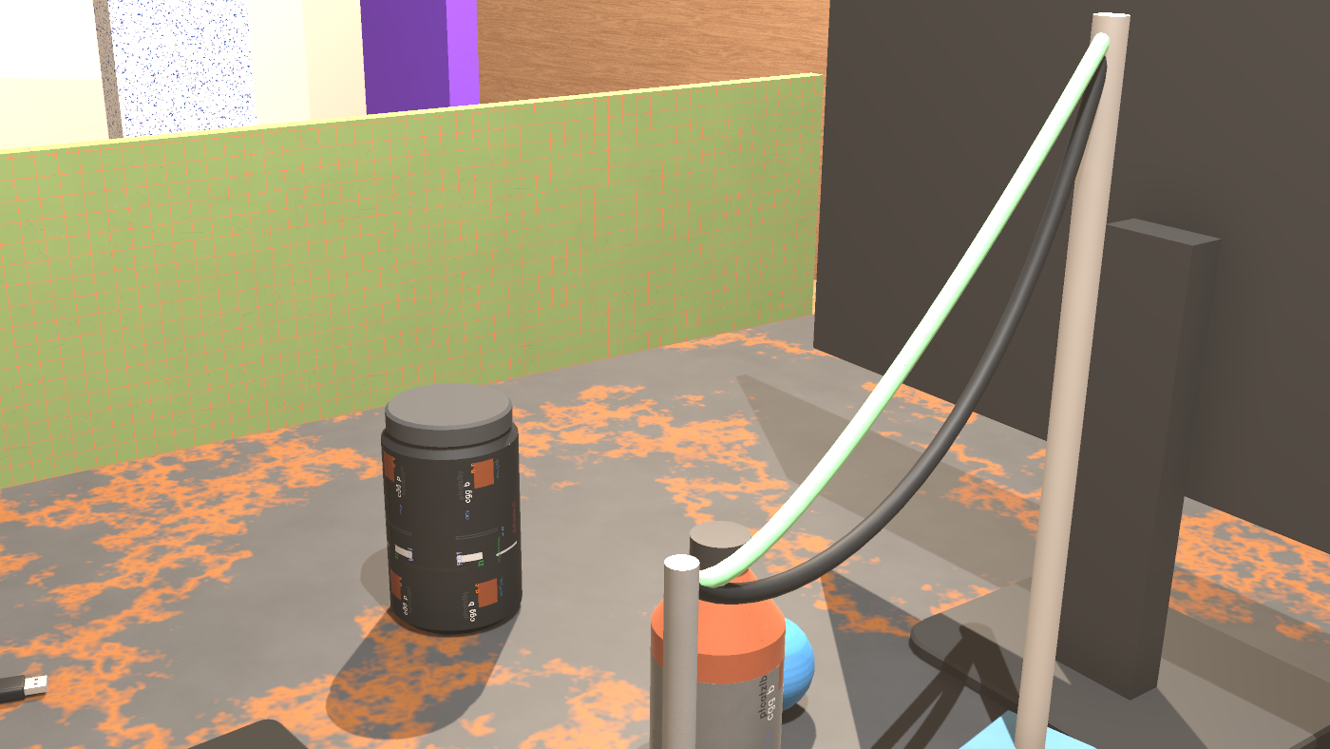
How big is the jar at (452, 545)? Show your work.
True size: about 15.7 cm
Edge pixels: (448, 383), (455, 633)
Size in the image = sqrt((455 - 448)^2 + (633 - 383)^2) = 250 px
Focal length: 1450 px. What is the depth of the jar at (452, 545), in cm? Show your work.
Distance from the camera = focal length * true size / size in the image = 1450 * 15.7 / 250 = 91.1 cm
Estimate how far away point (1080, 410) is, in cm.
70.9
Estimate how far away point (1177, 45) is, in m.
0.759
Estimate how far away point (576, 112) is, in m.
1.423
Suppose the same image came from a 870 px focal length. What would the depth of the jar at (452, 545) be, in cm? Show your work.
Distance from the camera = focal length * true size / size in the image = 870 * 15.7 / 250 = 54.6 cm
